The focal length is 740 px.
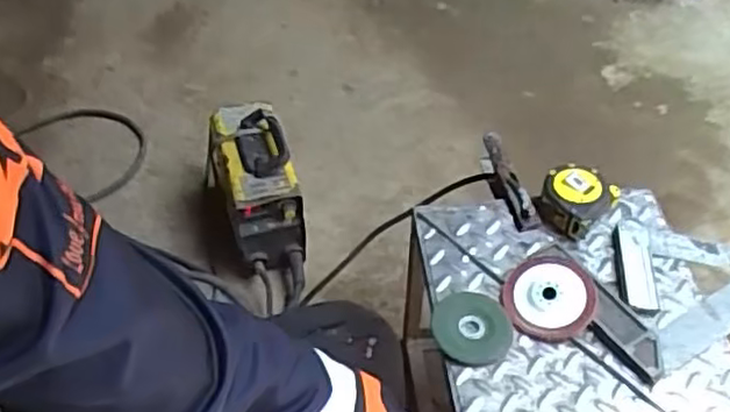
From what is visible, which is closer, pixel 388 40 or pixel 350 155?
pixel 350 155

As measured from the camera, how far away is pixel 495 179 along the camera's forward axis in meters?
0.94

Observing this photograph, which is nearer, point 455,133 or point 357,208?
point 357,208

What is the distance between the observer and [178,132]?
138.5cm

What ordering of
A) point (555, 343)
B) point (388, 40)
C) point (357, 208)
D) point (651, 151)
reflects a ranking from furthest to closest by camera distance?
point (388, 40), point (651, 151), point (357, 208), point (555, 343)

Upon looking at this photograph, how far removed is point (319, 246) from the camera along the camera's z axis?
1.25 meters

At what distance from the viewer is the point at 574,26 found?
1.66 meters

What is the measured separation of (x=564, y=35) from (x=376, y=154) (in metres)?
0.56

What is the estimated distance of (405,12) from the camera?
1626 mm

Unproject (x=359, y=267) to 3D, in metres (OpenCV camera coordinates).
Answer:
(-0.009, 0.101, 1.224)

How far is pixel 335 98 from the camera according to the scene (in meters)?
1.49

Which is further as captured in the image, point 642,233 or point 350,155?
point 350,155

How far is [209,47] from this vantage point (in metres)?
1.52

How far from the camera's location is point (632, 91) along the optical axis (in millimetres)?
1517

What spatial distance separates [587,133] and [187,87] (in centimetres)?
79.4

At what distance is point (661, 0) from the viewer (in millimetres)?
1751

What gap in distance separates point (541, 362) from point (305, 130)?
79.7 cm

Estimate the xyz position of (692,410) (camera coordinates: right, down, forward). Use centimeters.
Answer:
(32.1, 20.0, 72.6)

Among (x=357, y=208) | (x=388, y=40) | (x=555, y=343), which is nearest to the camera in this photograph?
(x=555, y=343)

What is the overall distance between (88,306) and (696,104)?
145.8 cm

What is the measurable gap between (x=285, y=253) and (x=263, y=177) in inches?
5.57

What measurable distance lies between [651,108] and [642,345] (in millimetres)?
849

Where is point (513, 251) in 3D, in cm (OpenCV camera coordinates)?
(17.2, 5.3, 86.1)
